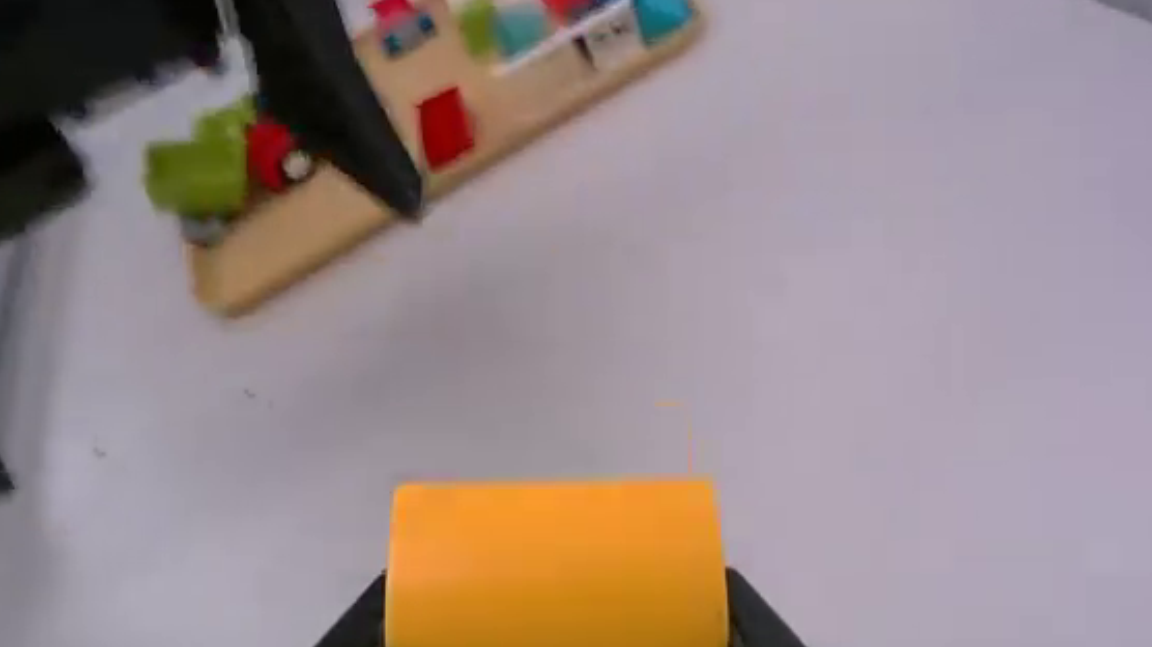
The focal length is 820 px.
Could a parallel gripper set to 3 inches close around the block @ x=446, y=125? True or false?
True.
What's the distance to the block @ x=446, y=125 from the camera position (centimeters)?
About 51.1 centimeters from the camera.
